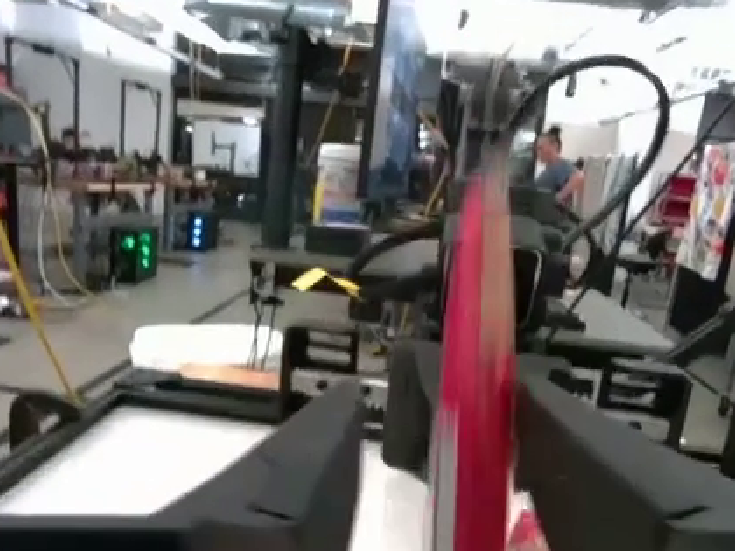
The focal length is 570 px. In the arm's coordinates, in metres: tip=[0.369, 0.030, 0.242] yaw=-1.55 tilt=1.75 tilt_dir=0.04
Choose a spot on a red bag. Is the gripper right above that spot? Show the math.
Red bag: pixel (476, 394)
Spot straight below the gripper: (440, 410)
Error right in the picture ≈ 0.005 m
Error up in the picture ≈ -0.010 m (measured parallel to the ground, though from here the point appears above the landing spot)
Picture right, in the arm's axes = (cos(yaw), sin(yaw)) = (cos(-1.55), sin(-1.55)) = (0.021, -1.000)
Picture up, in the arm's axes = (-sin(yaw), cos(yaw)) = (1.000, 0.021)
Move = error right * picture right + error up * picture up = 0.005 * (0.021, -1.000) + (-0.010) * (1.000, 0.021) = (-0.010, -0.005) m
Target = tip + move = (0.369, 0.030) + (-0.010, -0.005) = (0.359, 0.025) m
Length of the move = sqrt((-0.010)^2 + (-0.005)^2) = 0.011 m
Lined up (within 0.02 m)? 0.011 < 0.02, so yes
